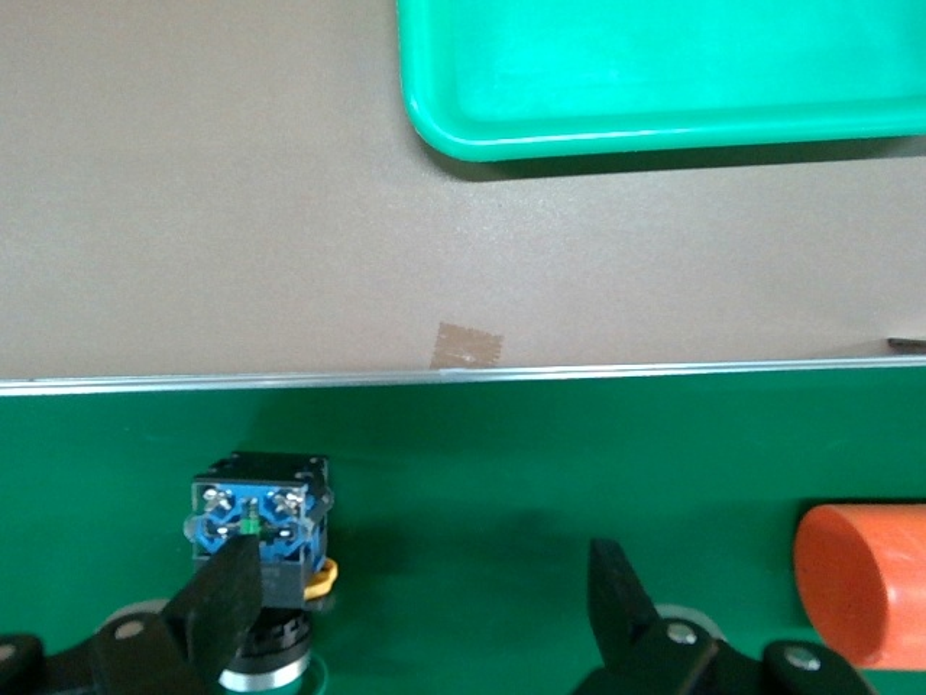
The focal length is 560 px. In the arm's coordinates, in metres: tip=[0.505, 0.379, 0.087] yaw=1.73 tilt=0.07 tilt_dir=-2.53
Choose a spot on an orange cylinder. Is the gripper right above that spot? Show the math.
Orange cylinder: pixel (861, 579)
Going straight down, the gripper lands at: (436, 522)
Gap right in the picture ≈ 0.125 m
Gap up in the picture ≈ -0.008 m
Picture right, in the arm's axes = (cos(yaw), sin(yaw)) = (cos(1.73), sin(1.73)) = (-0.159, 0.987)
Picture up, in the arm's axes = (-sin(yaw), cos(yaw)) = (-0.987, -0.159)
Move = gap right × picture right + gap up × picture up = 0.125 × (-0.159, 0.987) + (-0.008) × (-0.987, -0.159) = (-0.012, 0.125) m
Goal = tip + move = (0.505, 0.379) + (-0.012, 0.125) = (0.493, 0.504) m
Distance to move = √((-0.012)² + 0.125²) = 0.126 m
Lined up (within 0.02 m)? 0.126 ≥ 0.02, so no
